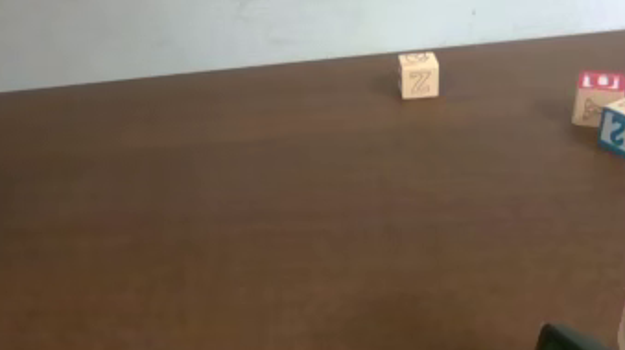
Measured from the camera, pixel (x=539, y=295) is 0.332 m away.
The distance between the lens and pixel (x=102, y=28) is 0.600 m.
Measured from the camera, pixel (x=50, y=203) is 0.439 m away.
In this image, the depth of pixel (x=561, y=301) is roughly 0.329 m.
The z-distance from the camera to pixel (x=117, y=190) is 0.447 m.
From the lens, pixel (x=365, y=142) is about 0.475 m away.
